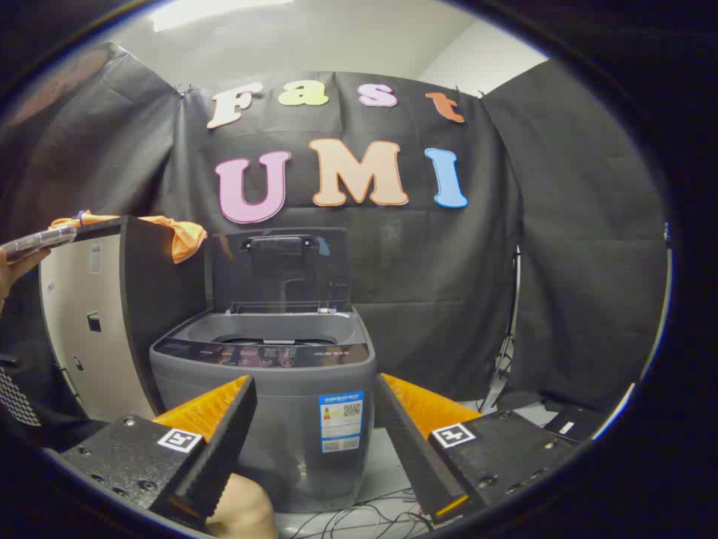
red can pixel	Not in the image.
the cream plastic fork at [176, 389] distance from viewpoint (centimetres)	Not in frame.
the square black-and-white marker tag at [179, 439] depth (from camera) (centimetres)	4.8
